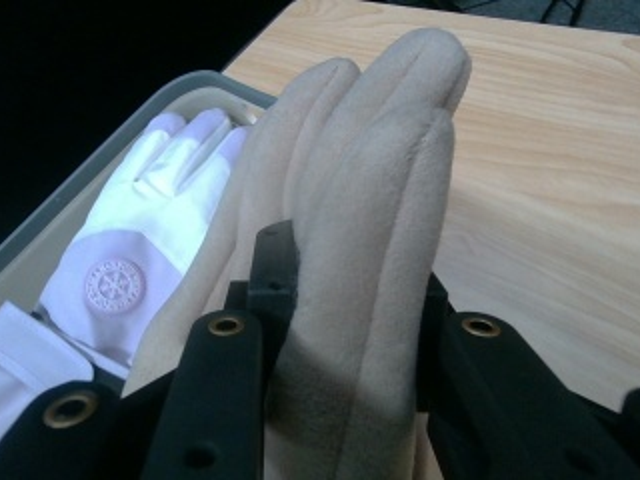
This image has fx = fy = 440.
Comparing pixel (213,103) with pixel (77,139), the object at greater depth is pixel (77,139).
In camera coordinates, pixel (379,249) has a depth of 8 cm.
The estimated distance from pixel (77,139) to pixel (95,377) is 110 cm.
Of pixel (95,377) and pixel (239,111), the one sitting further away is pixel (239,111).
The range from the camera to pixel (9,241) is 27 cm.
